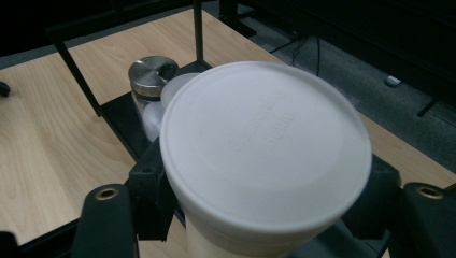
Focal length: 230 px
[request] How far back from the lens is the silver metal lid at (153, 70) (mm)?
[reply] 237 millimeters
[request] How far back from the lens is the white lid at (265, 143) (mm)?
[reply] 71 millimeters
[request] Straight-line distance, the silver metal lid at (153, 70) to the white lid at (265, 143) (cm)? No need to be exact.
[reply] 20 centimeters
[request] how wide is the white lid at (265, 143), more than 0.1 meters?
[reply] no
